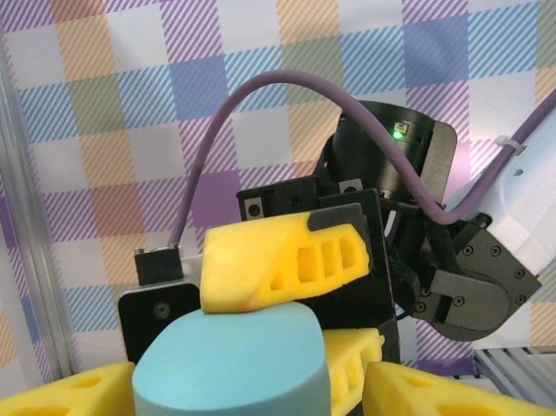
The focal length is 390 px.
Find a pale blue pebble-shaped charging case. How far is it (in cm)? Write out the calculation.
Position in the image: (231, 387)
Edges: (135, 402), (328, 386)
Apparent size = sqrt((328 - 135)^2 + (402 - 386)^2) = 194 px
Physical size ≈ 3.7 cm
Distance from the camera = focal length * physical size / apparent size = 390 * 3.7 / 194 = 7.4 cm
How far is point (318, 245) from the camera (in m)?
0.111
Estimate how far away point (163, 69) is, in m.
0.611
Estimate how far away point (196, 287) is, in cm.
18.1
